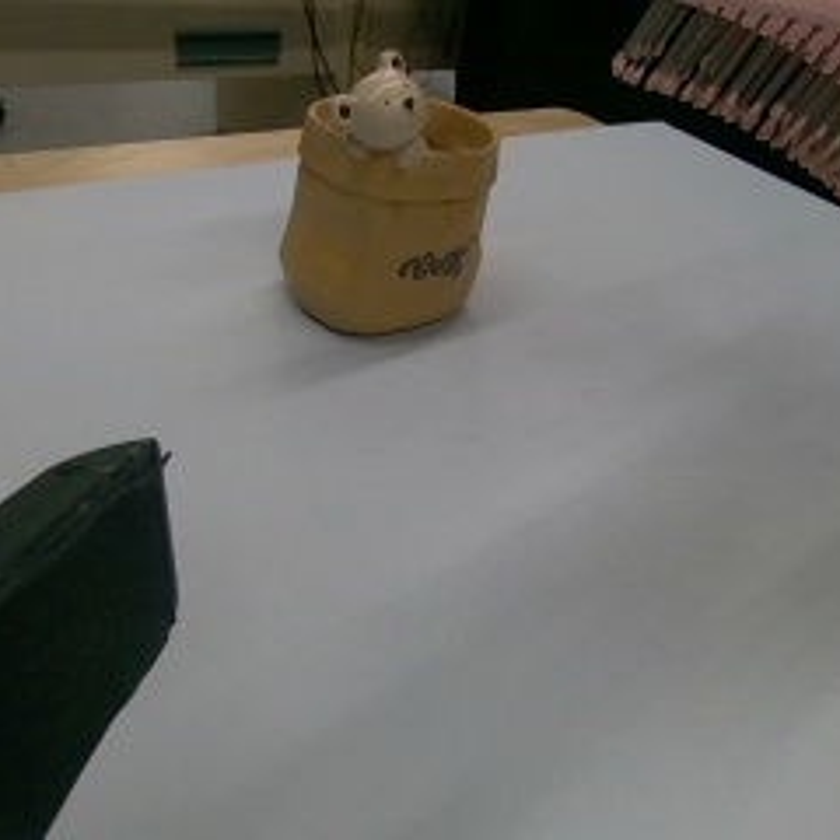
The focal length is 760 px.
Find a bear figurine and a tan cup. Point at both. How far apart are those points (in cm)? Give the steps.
Bear figurine: at (379, 113), depth ≈ 25.2 cm
Tan cup: at (379, 246), depth ≈ 28.7 cm
Gap in the image plane ≈ 3.7 cm
Depth gap = 28.7 - 25.2 = 3.5 cm
Total distance = √(gap in the image plane² + depth gap²) = √(3.7² + 3.5²) = 5.1 cm
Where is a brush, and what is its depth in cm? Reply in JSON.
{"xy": [827, 75], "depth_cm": 16.5}
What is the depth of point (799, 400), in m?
0.337
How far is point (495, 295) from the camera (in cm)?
36.2
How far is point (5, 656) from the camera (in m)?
0.061
